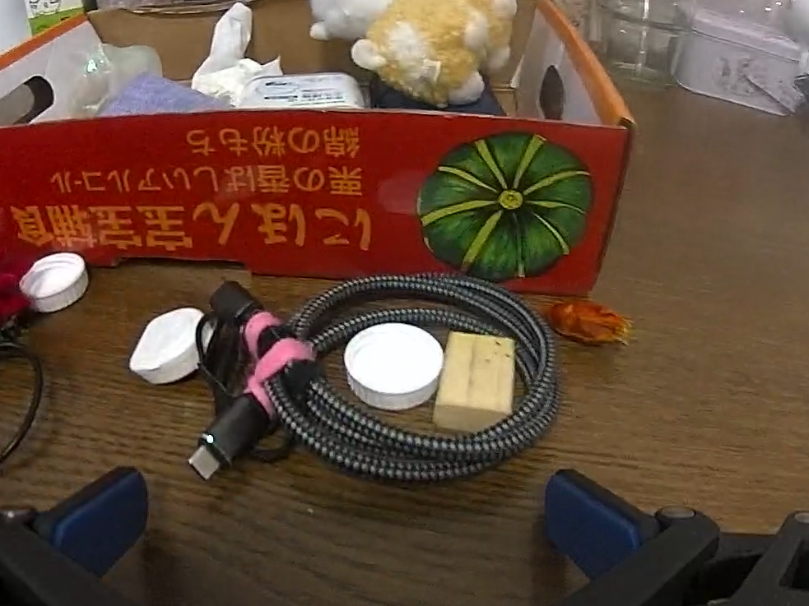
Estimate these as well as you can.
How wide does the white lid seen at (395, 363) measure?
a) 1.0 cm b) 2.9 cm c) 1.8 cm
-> b) 2.9 cm
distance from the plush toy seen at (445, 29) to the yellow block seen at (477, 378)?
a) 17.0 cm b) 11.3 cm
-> a) 17.0 cm
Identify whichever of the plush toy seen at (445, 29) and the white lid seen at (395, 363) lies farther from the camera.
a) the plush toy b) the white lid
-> a) the plush toy
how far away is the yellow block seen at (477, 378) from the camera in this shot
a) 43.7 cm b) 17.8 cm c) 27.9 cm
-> b) 17.8 cm
